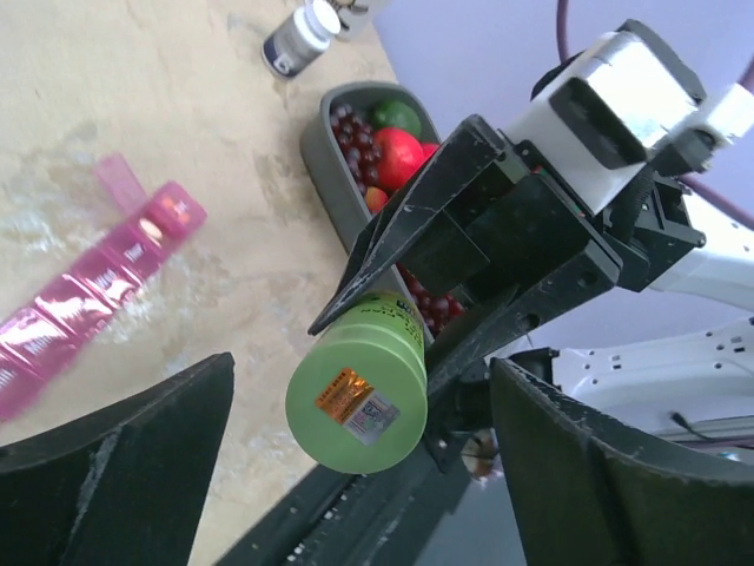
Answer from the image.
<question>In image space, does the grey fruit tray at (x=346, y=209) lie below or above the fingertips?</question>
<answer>Above</answer>
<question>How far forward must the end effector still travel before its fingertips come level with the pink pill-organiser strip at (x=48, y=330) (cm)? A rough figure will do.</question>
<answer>8cm</answer>
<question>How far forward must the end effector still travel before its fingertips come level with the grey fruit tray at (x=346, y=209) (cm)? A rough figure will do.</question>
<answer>32cm</answer>
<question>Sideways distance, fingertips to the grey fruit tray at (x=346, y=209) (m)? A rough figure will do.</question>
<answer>Left by 0.03m</answer>
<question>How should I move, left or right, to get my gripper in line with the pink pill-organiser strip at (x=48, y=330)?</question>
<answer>Left</answer>
